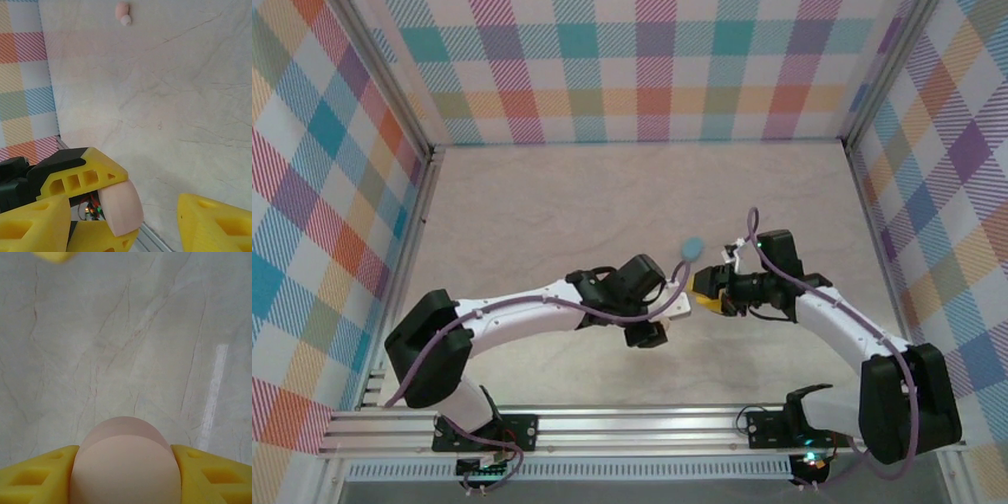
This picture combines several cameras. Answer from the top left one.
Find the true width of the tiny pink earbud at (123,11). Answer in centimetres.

Around 1.6 cm across.

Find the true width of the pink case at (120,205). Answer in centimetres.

Around 2.8 cm across.

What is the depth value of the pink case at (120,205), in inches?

The pink case at (120,205) sits about 6.1 in away.

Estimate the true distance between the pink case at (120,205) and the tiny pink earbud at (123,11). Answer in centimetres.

About 20.9 cm, straight-line.

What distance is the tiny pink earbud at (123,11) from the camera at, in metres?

Its depth is about 0.257 m.

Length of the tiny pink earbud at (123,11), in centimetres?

About 2.5 cm.

